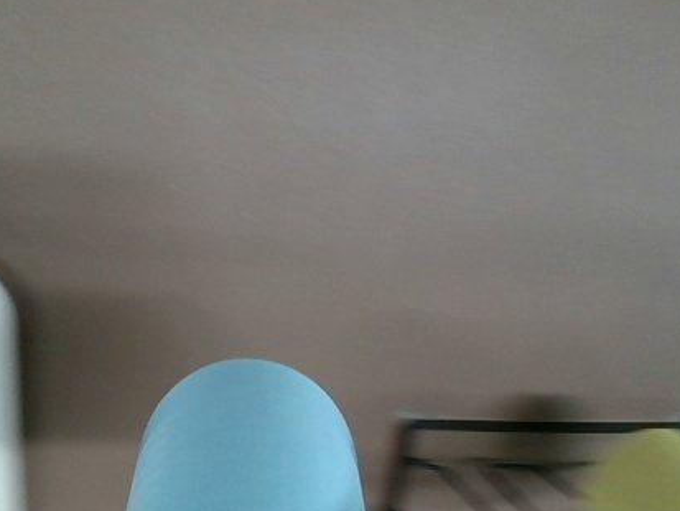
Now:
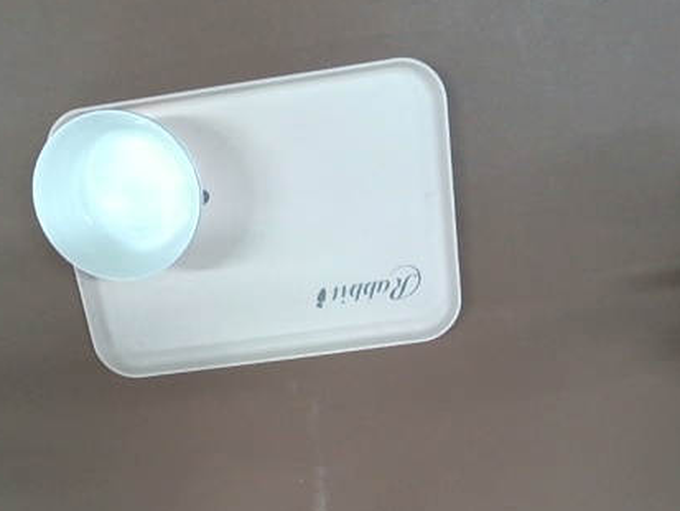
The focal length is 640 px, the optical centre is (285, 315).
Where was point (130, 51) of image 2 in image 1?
out of view
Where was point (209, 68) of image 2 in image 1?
out of view
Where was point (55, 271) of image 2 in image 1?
out of view
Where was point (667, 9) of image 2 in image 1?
[322, 251]
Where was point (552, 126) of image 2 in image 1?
[168, 368]
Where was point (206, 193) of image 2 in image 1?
out of view
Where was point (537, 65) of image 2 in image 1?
[153, 290]
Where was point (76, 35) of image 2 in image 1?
out of view
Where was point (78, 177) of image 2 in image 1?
out of view
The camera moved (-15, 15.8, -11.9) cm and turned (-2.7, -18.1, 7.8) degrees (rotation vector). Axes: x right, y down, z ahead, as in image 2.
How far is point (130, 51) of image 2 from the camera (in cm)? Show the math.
In image 1: out of view, so can't triangulate
Depth ~ 47.8 cm
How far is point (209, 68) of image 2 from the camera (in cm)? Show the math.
In image 1: out of view, so can't triangulate
Depth ~ 47.9 cm
